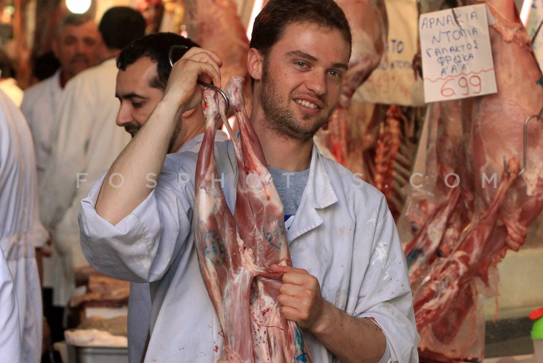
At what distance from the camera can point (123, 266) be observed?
7.14 feet

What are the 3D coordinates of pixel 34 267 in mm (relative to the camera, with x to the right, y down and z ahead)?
(-1124, 407, 4245)

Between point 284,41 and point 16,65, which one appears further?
point 16,65

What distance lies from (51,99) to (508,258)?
3.95 m

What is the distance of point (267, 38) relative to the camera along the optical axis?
2.48 m

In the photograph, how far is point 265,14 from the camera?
250 cm

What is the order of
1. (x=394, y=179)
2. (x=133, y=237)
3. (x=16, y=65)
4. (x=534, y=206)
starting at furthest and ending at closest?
(x=16, y=65)
(x=394, y=179)
(x=534, y=206)
(x=133, y=237)

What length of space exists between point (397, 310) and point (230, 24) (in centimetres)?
253

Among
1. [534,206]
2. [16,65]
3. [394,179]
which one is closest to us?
[534,206]

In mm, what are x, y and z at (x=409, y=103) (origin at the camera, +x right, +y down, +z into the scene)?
(756, -426, 4861)

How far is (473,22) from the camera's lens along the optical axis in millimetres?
3804

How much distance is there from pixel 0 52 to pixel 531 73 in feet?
17.3

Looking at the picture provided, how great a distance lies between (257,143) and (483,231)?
173 centimetres

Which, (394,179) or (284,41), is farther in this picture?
(394,179)

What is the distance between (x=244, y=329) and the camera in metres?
2.18

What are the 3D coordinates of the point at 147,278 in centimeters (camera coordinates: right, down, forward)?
(-31, 24, 222)

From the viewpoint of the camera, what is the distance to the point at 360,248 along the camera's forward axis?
2368 millimetres

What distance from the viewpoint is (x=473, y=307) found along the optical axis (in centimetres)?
380

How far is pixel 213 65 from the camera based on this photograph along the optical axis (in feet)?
7.44

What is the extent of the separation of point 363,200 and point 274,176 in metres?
0.25

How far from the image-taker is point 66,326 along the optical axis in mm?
4882

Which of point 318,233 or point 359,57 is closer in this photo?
point 318,233

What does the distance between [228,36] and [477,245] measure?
5.49 ft
